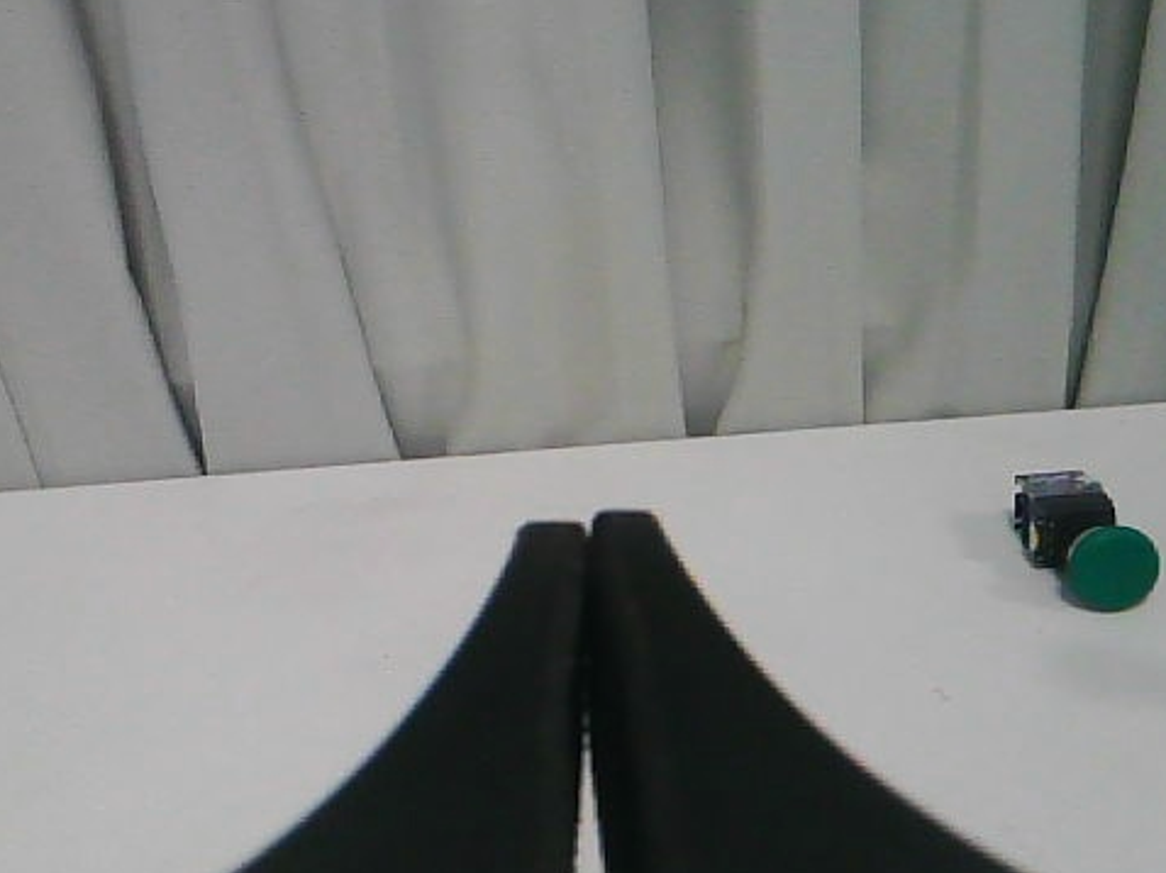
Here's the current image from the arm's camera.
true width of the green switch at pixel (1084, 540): 0.04 m
